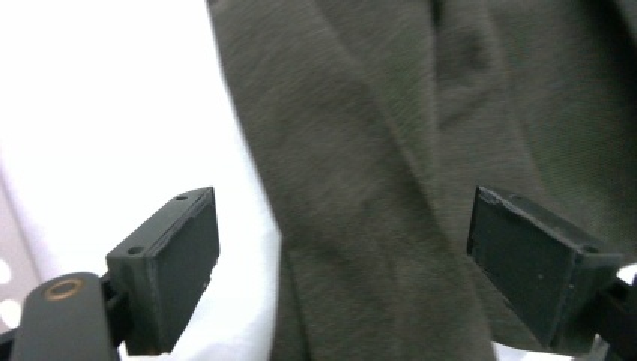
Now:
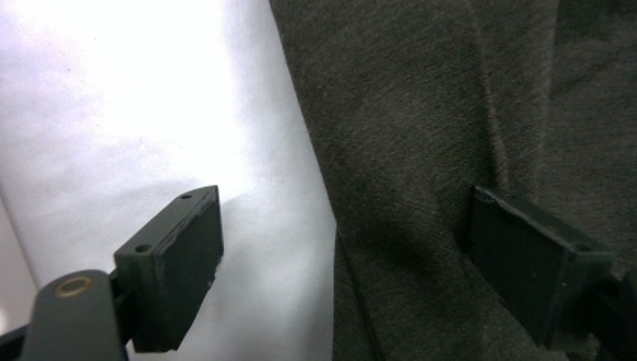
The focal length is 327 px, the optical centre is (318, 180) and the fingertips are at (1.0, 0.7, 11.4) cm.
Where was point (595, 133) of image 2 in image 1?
[477, 153]
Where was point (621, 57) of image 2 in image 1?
[490, 98]
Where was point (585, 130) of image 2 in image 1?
[470, 152]
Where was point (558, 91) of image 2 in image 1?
[446, 123]
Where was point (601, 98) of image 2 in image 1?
[480, 128]
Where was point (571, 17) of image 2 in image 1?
[446, 71]
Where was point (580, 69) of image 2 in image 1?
[458, 108]
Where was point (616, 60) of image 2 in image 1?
[487, 100]
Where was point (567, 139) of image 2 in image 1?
[458, 159]
